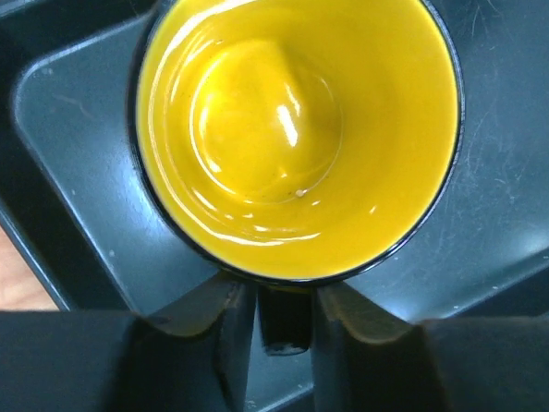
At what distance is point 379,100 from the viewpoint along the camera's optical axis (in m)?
0.12

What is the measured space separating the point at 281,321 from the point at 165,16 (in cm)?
9.2

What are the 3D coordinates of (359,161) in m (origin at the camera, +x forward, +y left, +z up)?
(0.122, -0.029, 0.015)

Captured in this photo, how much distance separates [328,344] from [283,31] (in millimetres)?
94

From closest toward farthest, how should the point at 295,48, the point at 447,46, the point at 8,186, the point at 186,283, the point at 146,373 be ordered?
the point at 146,373 → the point at 447,46 → the point at 295,48 → the point at 8,186 → the point at 186,283

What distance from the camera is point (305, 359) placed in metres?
0.20

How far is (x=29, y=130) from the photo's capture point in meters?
0.16

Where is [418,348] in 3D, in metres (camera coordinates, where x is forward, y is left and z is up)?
(0.035, -0.014, -0.014)

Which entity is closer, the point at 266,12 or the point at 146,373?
the point at 146,373

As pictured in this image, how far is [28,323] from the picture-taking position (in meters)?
0.03

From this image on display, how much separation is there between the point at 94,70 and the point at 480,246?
8.65 inches

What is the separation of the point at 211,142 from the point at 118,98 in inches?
2.47

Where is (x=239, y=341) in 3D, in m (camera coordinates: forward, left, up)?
(0.095, 0.009, -0.036)

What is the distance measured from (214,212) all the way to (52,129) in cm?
9.7

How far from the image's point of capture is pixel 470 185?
0.650 feet

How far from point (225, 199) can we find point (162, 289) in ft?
0.27

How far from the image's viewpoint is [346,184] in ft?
0.40

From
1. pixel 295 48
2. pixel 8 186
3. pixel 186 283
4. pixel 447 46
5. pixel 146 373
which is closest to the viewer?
pixel 146 373

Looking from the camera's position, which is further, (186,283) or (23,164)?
(186,283)

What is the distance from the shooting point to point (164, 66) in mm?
99

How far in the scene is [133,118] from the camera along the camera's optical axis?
9.1 centimetres

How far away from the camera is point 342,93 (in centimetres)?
12.5

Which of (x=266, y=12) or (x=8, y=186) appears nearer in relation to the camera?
(x=266, y=12)
